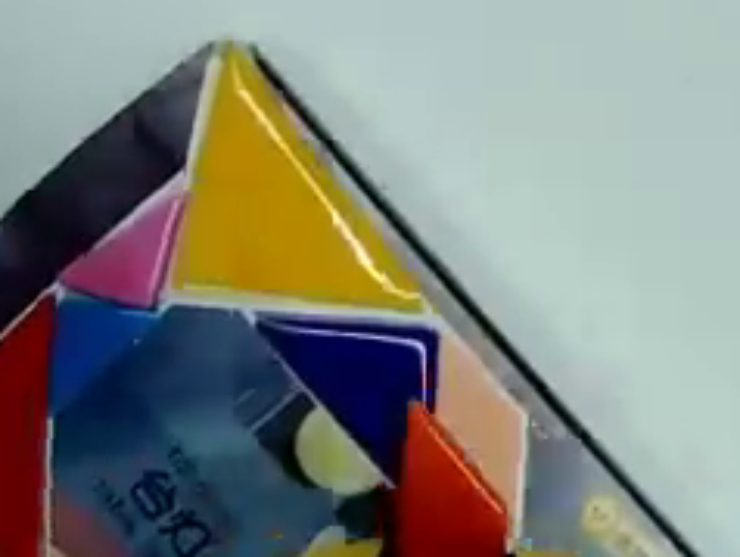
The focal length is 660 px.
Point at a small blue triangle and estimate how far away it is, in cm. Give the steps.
Location: (365, 371)
Endpoints: (321, 406), (406, 328)
Size in the image = √((406 - 321)² + (406 - 328)²) = 115 px
Real size ≈ 2.5 cm
Depth = focal length · real size / size in the image = 660 · 2.5 / 115 = 14.3 cm
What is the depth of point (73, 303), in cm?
13.5
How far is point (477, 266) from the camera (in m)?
0.17
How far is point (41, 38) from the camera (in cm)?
16.7
